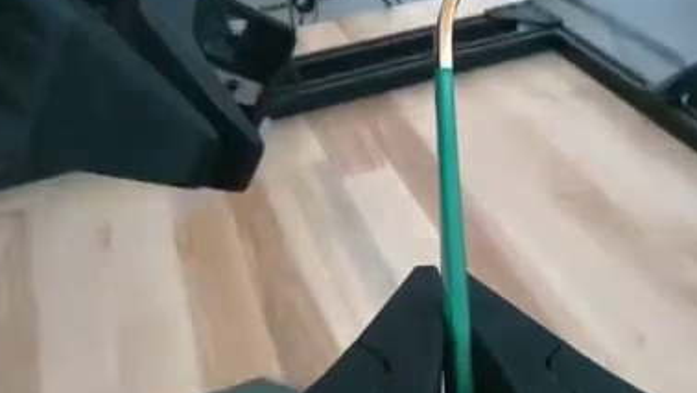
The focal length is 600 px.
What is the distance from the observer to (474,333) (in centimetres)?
8.0

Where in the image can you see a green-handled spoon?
(448, 131)

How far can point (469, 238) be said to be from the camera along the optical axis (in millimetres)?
409

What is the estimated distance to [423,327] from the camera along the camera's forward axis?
0.078m

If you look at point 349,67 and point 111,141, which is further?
point 349,67

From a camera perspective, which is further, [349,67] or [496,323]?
[349,67]

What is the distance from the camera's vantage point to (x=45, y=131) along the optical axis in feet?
0.363

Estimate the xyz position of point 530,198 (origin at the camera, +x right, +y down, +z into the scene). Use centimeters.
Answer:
(13.5, 0.1, 43.5)

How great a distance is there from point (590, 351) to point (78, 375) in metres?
0.294

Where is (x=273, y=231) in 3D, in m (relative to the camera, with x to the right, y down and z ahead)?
(-0.052, 0.025, 0.431)

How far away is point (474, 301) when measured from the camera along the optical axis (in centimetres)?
8.8

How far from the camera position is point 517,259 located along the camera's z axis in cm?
39.0

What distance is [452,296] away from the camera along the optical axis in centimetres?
9.0

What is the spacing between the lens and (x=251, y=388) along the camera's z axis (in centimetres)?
33.5

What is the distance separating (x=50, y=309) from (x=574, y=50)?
0.504m

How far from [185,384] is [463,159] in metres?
0.265

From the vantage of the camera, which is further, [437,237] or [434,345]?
[437,237]

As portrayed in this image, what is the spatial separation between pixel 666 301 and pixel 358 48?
377 mm
